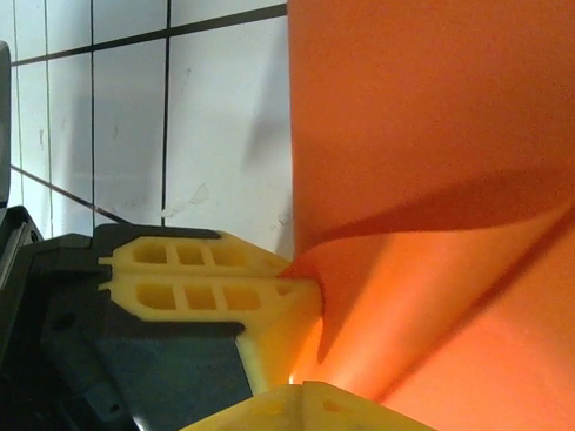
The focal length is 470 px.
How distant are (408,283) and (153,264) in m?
0.072

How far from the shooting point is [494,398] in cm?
10.9

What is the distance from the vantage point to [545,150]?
0.098 meters

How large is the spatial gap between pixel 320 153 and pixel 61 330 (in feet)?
0.292

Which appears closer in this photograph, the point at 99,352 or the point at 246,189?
the point at 99,352

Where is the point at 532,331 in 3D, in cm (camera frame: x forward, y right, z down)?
(10.2, 5.5, 2.6)

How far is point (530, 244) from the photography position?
10.1cm

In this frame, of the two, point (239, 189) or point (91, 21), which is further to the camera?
point (91, 21)

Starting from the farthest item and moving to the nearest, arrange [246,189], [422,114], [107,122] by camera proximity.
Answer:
[107,122], [246,189], [422,114]

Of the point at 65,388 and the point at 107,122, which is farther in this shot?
the point at 107,122

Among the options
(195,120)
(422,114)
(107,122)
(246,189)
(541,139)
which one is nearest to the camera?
(541,139)

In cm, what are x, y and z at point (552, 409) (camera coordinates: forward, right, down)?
(9.9, 5.9, 4.3)

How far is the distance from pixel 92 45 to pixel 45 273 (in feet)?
0.700

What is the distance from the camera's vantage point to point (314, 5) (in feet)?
0.479

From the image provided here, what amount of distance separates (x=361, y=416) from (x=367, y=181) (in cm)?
7.5

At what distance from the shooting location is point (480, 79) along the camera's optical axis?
0.355 feet

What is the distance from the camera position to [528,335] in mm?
102

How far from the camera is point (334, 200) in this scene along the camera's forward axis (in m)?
0.145

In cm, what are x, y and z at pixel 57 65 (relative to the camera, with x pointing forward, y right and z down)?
(34.9, -17.1, -11.1)

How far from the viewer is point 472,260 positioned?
110 millimetres

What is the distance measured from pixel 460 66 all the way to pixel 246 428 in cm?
9.3

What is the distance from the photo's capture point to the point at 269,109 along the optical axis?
166mm

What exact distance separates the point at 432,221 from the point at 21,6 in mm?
436
